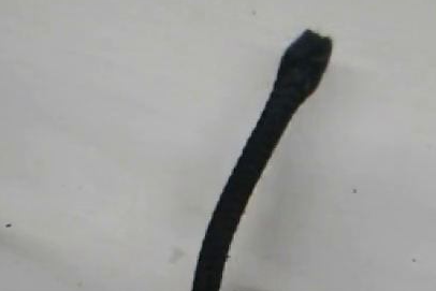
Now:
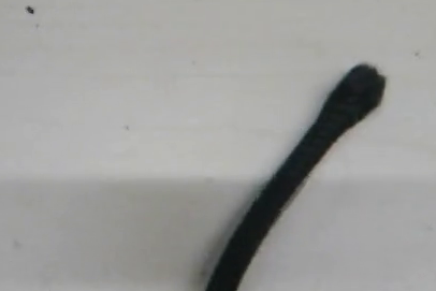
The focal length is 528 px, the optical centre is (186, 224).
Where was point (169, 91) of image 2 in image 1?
[414, 171]
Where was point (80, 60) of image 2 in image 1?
[341, 122]
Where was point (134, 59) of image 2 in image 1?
[391, 134]
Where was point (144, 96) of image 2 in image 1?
[389, 169]
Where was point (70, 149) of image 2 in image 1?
[308, 197]
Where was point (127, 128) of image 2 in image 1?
[364, 193]
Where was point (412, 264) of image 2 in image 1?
out of view
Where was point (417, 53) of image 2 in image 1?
out of view
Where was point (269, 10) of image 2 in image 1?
out of view
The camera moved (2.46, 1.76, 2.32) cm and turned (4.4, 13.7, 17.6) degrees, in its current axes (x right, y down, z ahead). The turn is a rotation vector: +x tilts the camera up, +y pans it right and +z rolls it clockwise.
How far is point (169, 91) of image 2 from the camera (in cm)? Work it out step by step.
Same point in image 1: (414, 171)
Lens distortion: small
Without the rotation = (414, 171) rotated by (-4.4, -13.7, -17.6) degrees = (258, 170)
Disparity in x = 258 − 169 = 89 px
Pixels from centre = 258 − 186 = 72 px
Depth = (focal length × move right − pixels from centre × move ahead) ÷ disparity = (528 × 2.46 − 72 × 2.32) ÷ 89 = (1298.88 − 167.04) ÷ 89 = 1131.84 ÷ 89 = 12.7 cm
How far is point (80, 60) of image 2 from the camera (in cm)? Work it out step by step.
Same point in image 1: (341, 122)
Lens distortion: small
Without the rotation = (341, 122) rotated by (-4.4, -13.7, -17.6) degrees = (181, 145)
Disparity in x = 181 − 80 = 101 px
Pixels from centre = 181 − 186 = -5 px
Depth = (focal length × move right − pixels from centre × move ahead) ÷ disparity = (528 × 2.46 − (-5) × 2.32) ÷ 101 = (1298.88 − (-11.6)) ÷ 101 = 1310.48 ÷ 101 = 13.0 cm
